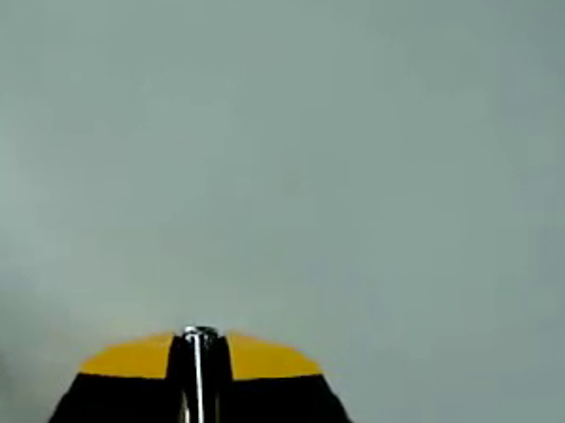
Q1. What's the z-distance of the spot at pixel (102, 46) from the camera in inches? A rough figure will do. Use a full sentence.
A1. In camera coordinates, the spot at pixel (102, 46) has a depth of 8 in.

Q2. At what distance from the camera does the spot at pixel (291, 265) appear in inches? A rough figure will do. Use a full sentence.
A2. In this image, the depth of the spot at pixel (291, 265) is roughly 6 in.

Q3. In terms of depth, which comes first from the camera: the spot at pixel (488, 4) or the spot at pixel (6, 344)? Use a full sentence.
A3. When the spot at pixel (488, 4) and the spot at pixel (6, 344) are compared by distance to the camera, the closer is the spot at pixel (6, 344).

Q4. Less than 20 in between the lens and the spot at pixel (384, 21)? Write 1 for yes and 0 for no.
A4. 1

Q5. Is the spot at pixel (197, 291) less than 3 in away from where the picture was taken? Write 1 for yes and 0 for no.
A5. 0

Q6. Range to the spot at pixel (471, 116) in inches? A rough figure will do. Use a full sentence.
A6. The depth of the spot at pixel (471, 116) is 8 in.

